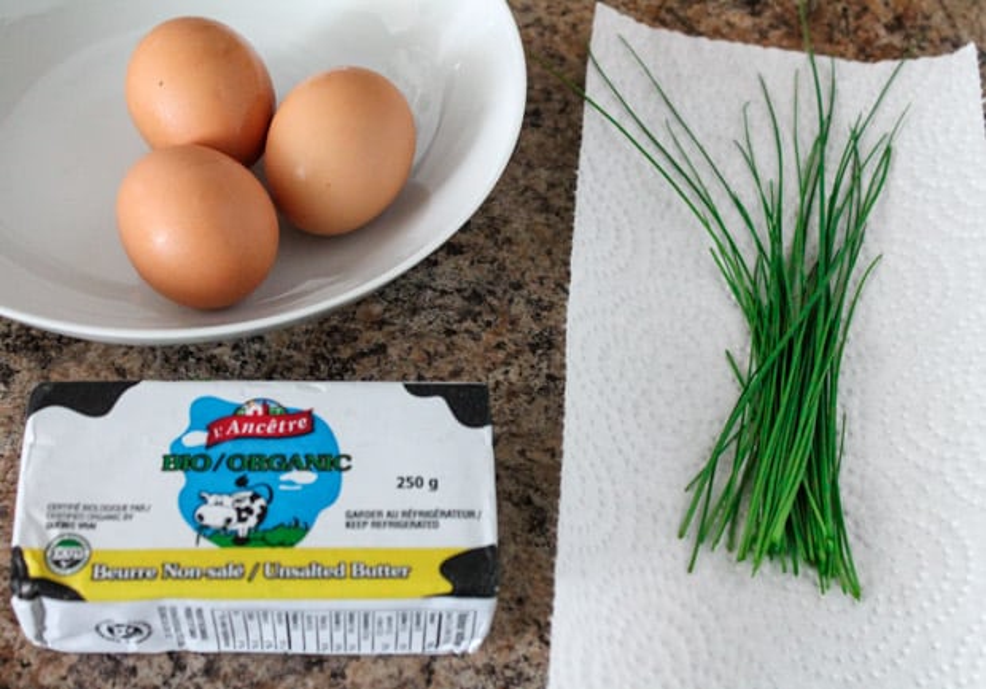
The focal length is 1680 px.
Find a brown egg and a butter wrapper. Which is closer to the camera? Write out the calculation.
Brown egg: pixel (339, 150), depth: about 47.0 cm
Butter wrapper: pixel (255, 519), depth: about 42.3 cm
Compare the depths: 42.3 < 47.0
Closer to the camera: butter wrapper
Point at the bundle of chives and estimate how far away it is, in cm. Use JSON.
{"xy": [778, 322], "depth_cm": 49.5}
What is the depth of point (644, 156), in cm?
55.0
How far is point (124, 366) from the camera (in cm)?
49.1
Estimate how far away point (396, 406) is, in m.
0.45
